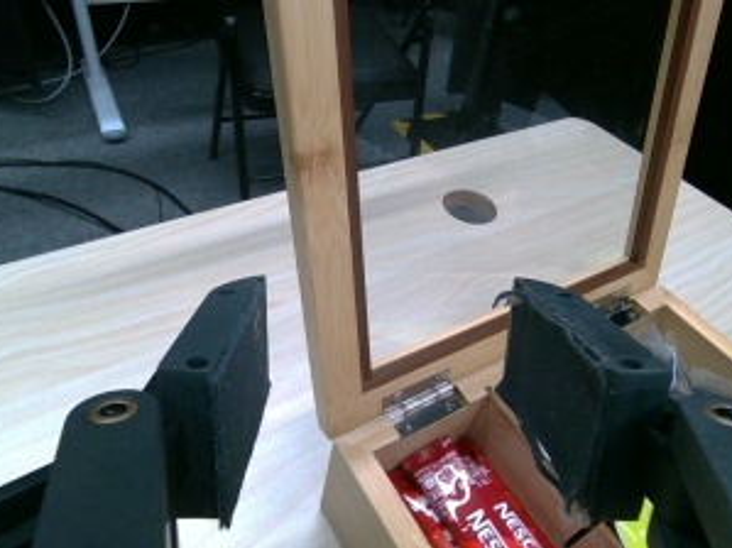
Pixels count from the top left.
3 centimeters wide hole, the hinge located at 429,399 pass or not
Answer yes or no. yes
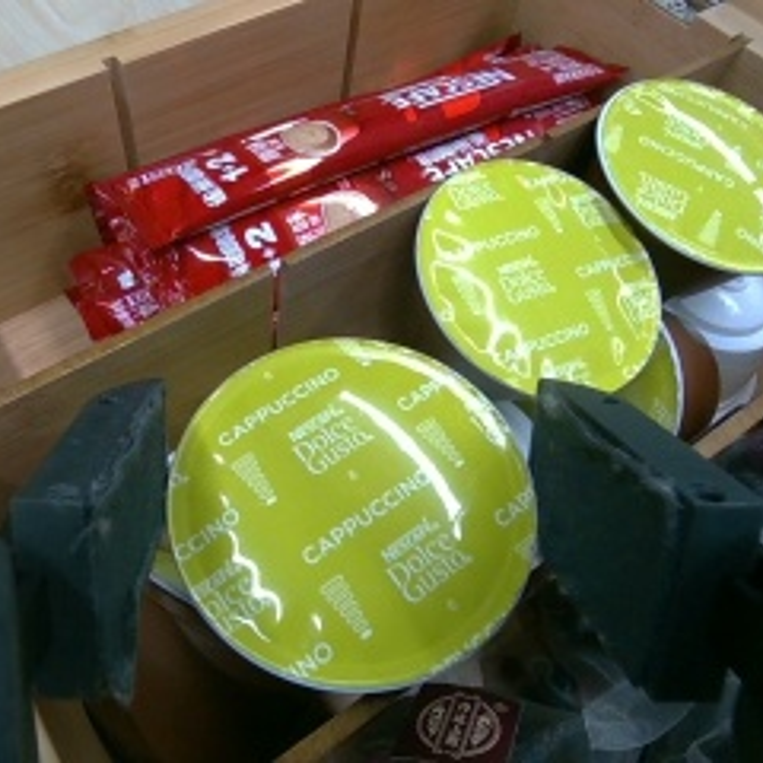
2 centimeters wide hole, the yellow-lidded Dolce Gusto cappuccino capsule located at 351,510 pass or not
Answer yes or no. no
